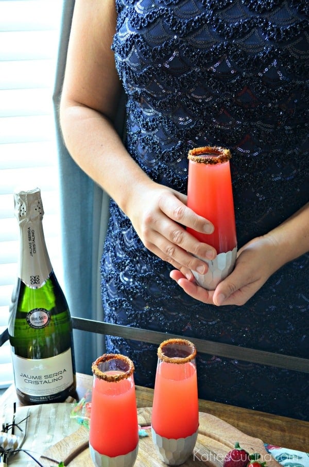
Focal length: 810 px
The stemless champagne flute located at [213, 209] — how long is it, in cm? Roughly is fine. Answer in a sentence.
The overall length of the stemless champagne flute located at [213, 209] works out to 17 centimeters.
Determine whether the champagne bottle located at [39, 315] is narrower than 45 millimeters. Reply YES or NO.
NO
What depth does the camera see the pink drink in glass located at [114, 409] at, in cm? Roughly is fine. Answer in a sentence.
Relative to the camera, the pink drink in glass located at [114, 409] sits at a depth of 95 centimeters.
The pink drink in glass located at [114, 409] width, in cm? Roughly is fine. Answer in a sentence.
The pink drink in glass located at [114, 409] is approximately 5 centimeters in width.
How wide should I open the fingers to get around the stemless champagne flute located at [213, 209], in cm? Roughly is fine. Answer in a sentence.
The stemless champagne flute located at [213, 209] is approximately 5 centimeters in width.
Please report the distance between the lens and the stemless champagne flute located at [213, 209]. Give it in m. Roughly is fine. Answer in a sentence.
The camera is separated from the stemless champagne flute located at [213, 209] by 0.99 meters.
